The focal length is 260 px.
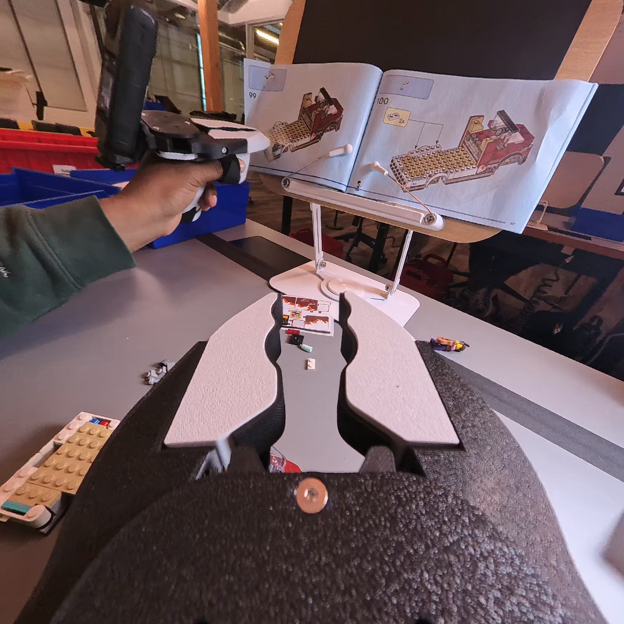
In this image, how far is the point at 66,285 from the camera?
26.2cm

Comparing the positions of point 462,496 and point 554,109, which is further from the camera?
point 554,109

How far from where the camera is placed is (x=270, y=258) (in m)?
0.53

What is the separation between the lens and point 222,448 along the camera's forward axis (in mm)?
62

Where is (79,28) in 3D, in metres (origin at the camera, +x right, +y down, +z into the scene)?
(-4.243, -5.167, 4.770)

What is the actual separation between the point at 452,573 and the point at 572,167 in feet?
5.45

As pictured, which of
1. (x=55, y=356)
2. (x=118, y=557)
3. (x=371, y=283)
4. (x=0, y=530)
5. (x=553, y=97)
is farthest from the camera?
(x=371, y=283)

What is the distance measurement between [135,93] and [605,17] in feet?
1.30

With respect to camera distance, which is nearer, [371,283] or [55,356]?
[55,356]

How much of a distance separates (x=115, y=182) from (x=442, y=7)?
63.6cm

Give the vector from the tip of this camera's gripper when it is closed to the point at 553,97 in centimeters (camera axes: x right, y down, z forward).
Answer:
(21.3, -18.0, 8.6)

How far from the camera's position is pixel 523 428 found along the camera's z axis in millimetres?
264

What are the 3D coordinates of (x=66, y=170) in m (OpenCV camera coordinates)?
(-0.552, -0.318, 0.589)

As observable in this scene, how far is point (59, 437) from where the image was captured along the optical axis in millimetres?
181

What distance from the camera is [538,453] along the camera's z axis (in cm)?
24.3

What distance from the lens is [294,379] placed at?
0.913 ft

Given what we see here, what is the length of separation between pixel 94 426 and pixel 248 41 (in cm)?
662.2

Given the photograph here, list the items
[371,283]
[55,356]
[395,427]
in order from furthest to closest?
[371,283] → [55,356] → [395,427]

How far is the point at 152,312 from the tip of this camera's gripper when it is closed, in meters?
0.28

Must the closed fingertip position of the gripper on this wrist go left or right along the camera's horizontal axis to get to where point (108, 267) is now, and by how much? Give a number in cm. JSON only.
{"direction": "left", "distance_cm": 21.8}

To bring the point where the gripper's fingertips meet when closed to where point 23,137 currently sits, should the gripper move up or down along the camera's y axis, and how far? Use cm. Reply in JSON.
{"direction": "up", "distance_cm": 44.1}

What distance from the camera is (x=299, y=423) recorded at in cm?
23.6

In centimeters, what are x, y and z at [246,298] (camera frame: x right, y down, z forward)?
(-9.9, -2.0, 39.6)

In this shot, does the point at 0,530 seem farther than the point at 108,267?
No

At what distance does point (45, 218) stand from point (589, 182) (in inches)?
67.98

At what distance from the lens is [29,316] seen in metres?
0.26

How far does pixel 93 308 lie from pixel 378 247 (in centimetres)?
196.0
